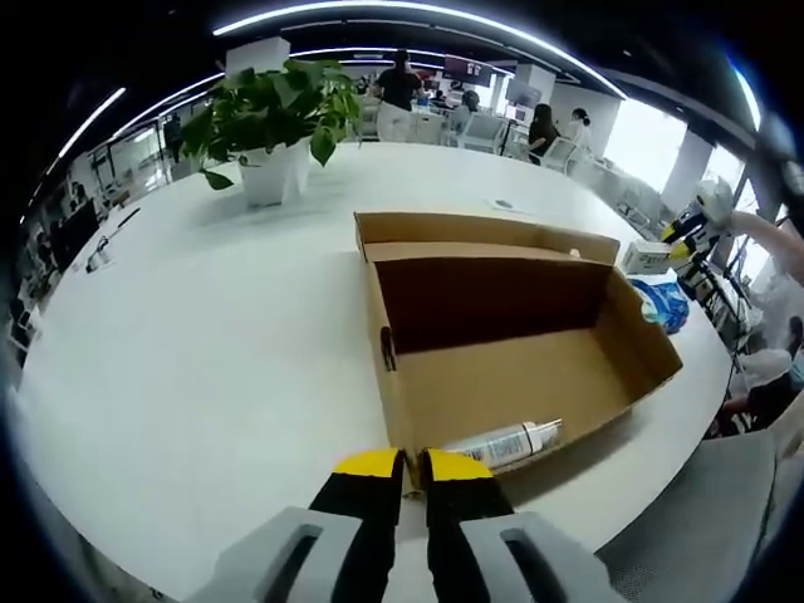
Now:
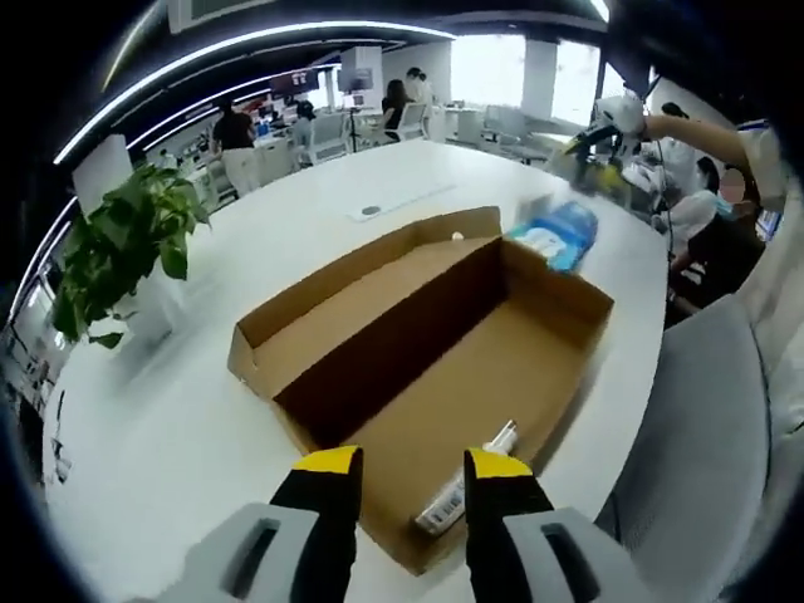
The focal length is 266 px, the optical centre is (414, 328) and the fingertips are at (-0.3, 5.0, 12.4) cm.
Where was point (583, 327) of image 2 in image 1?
[645, 379]
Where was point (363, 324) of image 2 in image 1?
[480, 256]
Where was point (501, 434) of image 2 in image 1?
[548, 425]
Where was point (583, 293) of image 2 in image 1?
[659, 346]
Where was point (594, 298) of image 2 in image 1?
[667, 354]
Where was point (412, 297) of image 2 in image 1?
[525, 262]
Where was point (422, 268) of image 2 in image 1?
[538, 254]
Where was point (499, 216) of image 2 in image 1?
[616, 251]
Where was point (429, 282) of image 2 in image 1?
[542, 260]
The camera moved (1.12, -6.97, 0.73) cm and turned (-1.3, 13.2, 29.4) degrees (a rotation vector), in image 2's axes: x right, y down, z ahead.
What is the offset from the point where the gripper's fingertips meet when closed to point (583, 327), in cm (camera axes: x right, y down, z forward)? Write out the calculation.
In image 1: (645, 379)
Lens distortion: too large to triangulate
Depth ≈ 26.6 cm
Right of the camera ≈ 19.8 cm
Down from the camera ≈ -0.1 cm
Offset = (right, down, depth) − fingertips = (19.8, -0.1, 26.6) − (-0.3, 5.0, 12.4) = (20.1, -5.1, 14.2) cm
Between the fingers? no
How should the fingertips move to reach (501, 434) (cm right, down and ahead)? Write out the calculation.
In image 1: (548, 425)
Lens distortion: too large to triangulate
Depth ≈ 21.1 cm
Right of the camera ≈ 7.7 cm
Down from the camera ≈ 9.3 cm
Offset = (right, down, depth) − fingertips = (7.7, 9.3, 21.1) − (-0.3, 5.0, 12.4) = (8.0, 4.3, 8.7) cm
Between the fingers? no
